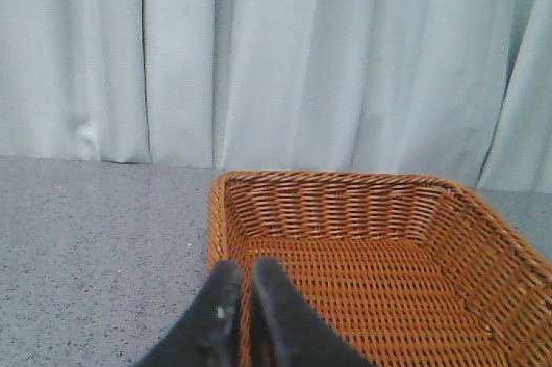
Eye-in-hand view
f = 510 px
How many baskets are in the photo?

There is one basket.

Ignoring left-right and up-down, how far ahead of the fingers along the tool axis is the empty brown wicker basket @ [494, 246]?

10.3 in

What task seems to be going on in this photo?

It isn't clear from this photo alone, though it may involve the woven container on the surface.

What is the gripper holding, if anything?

Nothing that can be seen

